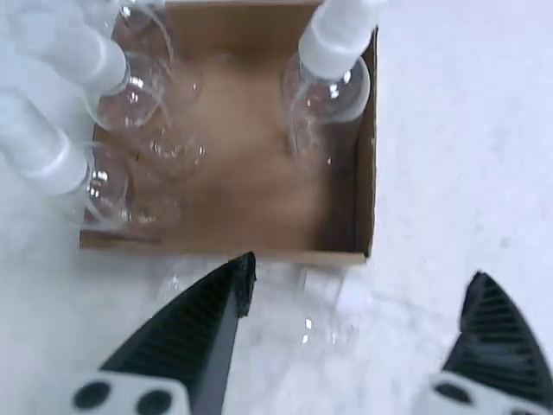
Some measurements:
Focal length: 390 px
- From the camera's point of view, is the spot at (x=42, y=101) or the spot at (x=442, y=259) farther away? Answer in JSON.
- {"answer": "spot at (x=42, y=101)"}
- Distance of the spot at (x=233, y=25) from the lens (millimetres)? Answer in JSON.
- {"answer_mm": 249}
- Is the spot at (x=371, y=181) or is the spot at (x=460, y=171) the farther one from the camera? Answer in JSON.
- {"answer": "spot at (x=460, y=171)"}
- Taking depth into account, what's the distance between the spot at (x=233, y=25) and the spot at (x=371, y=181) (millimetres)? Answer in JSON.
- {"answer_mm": 135}
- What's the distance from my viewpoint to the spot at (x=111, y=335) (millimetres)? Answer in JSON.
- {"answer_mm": 253}
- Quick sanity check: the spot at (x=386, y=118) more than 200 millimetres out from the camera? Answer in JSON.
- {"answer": true}
